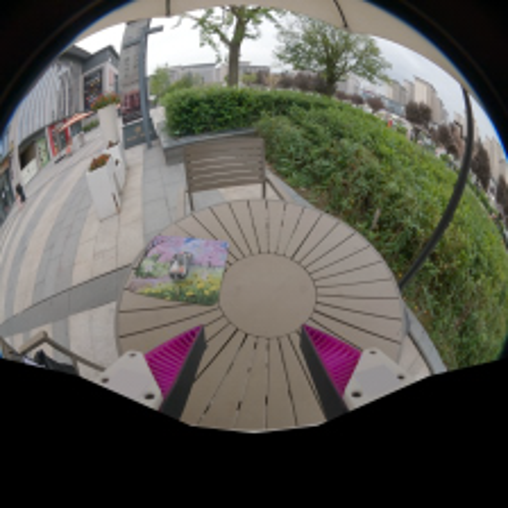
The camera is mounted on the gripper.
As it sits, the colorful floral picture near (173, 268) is 34 millimeters tall.
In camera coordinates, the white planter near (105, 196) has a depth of 1747 millimeters.
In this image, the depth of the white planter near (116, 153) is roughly 2207 millimeters.
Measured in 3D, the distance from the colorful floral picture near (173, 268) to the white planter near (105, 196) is 2094 millimeters.
